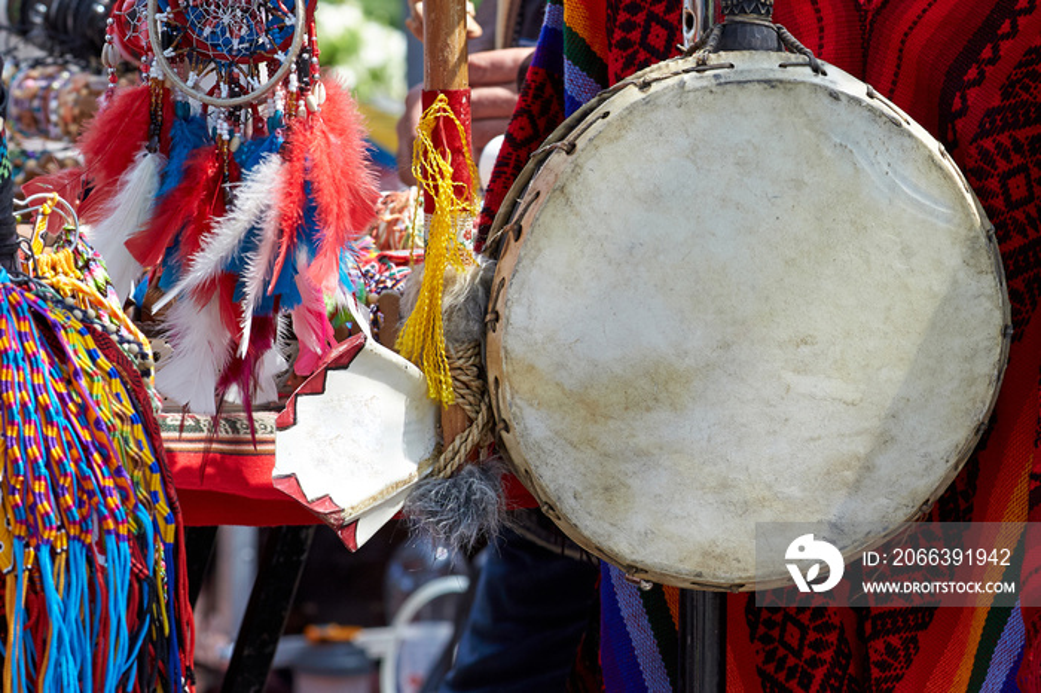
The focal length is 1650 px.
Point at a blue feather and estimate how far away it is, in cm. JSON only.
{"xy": [182, 150], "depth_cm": 135.8}
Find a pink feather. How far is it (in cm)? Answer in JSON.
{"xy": [339, 176], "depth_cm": 134.5}
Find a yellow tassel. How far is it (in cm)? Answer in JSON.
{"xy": [437, 249], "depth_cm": 119.6}
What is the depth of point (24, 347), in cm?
111.6
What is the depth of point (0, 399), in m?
1.101
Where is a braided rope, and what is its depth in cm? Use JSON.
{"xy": [469, 403], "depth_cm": 119.1}
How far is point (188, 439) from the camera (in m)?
1.409
